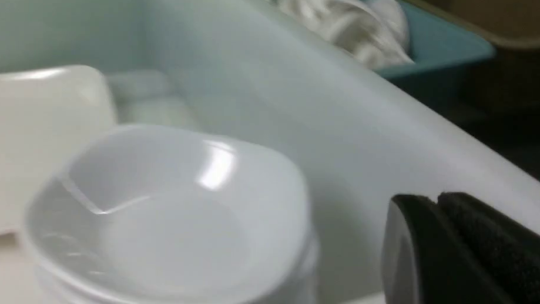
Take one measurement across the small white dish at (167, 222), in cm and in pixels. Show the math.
True size ≈ 13.3 cm
Edges: (27, 210), (310, 221)
Size in the image = √((310 - 27)² + (221 - 210)²) = 283 px
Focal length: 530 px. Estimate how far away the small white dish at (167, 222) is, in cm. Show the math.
Depth = focal length · true size / size in the image = 530 · 13.3 / 283 = 24.9 cm
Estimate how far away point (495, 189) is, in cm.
21.2
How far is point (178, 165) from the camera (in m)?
0.296
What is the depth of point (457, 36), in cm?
50.9
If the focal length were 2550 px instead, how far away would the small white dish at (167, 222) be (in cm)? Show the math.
Depth = focal length · true size / size in the image = 2550 · 13.3 / 283 = 119.8 cm
